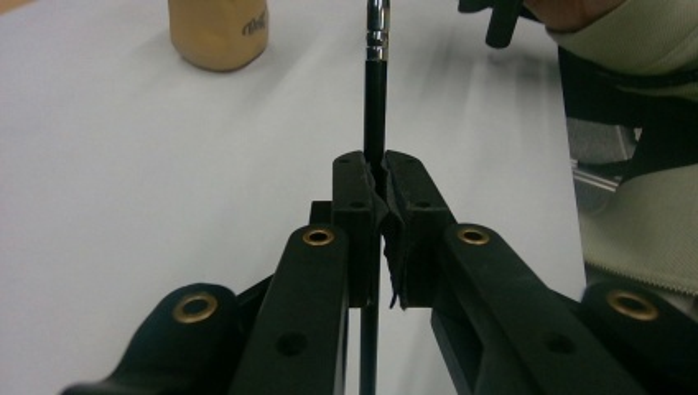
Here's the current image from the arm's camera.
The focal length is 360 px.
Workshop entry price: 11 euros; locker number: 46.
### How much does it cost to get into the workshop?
11 euros

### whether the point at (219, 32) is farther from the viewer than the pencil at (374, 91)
yes

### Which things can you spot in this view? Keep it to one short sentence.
A black gripper, a thin black stick with a shiny metal part, a tan container, a white tabletop and part of a person.

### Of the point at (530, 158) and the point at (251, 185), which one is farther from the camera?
the point at (530, 158)

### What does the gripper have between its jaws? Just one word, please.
Stick

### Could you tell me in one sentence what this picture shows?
A black gripper holds a thin dark stick upright over a white table, with a tan container at the back and someone in beige clothing on the right.

